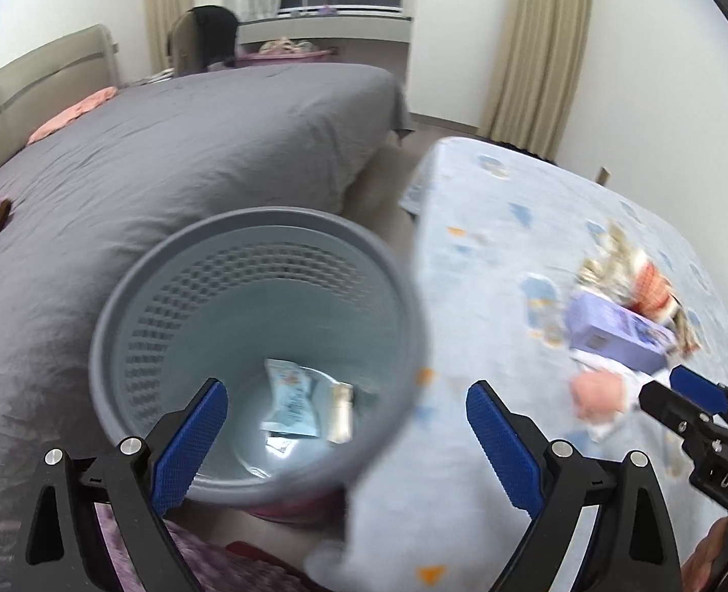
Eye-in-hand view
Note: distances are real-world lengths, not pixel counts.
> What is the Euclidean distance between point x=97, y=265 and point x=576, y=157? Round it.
Roughly 197 centimetres.
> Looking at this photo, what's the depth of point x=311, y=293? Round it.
Roughly 35 centimetres.
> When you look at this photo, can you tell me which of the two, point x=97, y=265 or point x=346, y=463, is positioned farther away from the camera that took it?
Point x=97, y=265.
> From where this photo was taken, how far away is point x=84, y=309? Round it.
Roughly 22 centimetres.
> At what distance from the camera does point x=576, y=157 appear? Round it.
Roughly 131 centimetres.
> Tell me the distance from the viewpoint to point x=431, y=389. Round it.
Roughly 20 centimetres.
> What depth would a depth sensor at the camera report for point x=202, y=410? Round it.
Roughly 8 centimetres.
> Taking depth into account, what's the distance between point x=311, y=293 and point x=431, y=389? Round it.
Roughly 20 centimetres.
